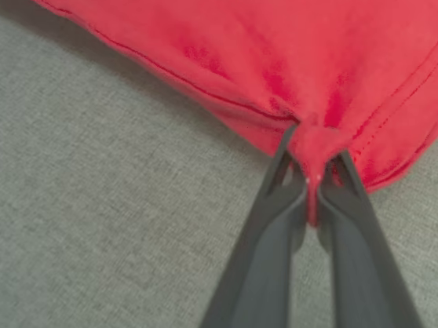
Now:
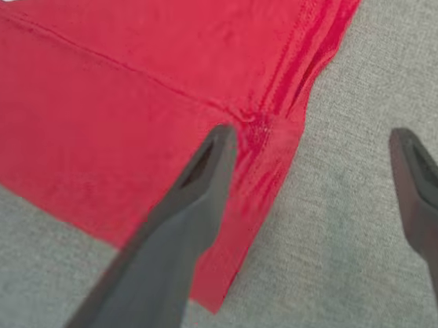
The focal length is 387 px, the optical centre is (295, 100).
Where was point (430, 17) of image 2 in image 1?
out of view
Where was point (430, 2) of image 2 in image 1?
out of view
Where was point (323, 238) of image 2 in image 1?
out of view
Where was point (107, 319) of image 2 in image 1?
on the gripper
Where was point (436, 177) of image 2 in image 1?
on the gripper
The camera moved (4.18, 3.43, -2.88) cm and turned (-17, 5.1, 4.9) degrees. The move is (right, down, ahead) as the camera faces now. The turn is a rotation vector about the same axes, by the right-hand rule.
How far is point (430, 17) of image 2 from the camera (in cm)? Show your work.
In image 1: out of view, so can't triangulate
Estimated depth ≈ 20.2 cm
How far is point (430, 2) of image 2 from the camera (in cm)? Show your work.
In image 1: out of view, so can't triangulate
Estimated depth ≈ 20.5 cm
